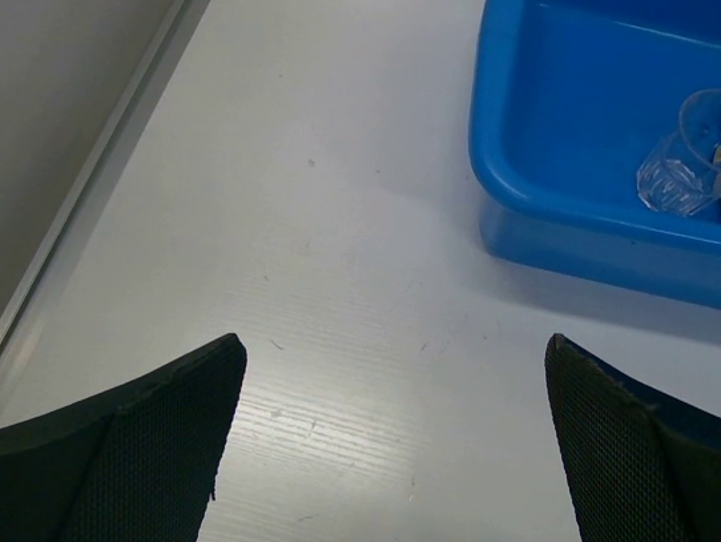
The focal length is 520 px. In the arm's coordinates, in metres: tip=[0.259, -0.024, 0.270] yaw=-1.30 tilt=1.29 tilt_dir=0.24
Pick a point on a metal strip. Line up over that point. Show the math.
Metal strip: pixel (95, 184)
Spot straight below the gripper: (363, 443)
Offset right in the picture ≈ -0.242 m
Offset up in the picture ≈ 0.212 m
Picture right, in the arm's axes = (cos(yaw), sin(yaw)) = (cos(-1.30), sin(-1.30)) = (0.267, -0.964)
Picture up, in the arm's axes = (-sin(yaw), cos(yaw)) = (0.964, 0.267)
Move = offset right × picture right + offset up × picture up = -0.242 × (0.267, -0.964) + 0.212 × (0.964, 0.267) = (0.140, 0.290) m
New position = tip + move = (0.259, -0.024) + (0.140, 0.290) = (0.399, 0.266) m
Distance to move = √(0.140² + 0.290²) = 0.322 m
Lined up before moving (within 0.02 m)? 0.322 ≥ 0.02, so no
